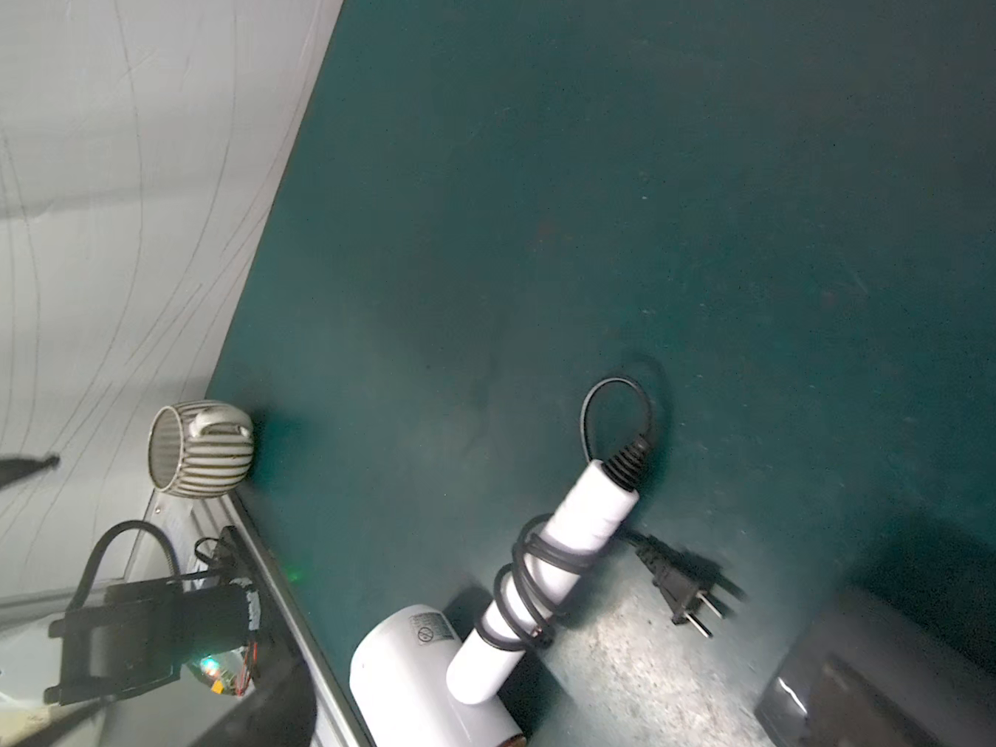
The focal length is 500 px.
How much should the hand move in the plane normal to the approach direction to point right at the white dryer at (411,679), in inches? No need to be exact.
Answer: Left: 4 in, then down: 8 in.
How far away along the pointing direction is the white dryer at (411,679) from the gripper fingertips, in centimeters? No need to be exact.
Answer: About 15 cm.
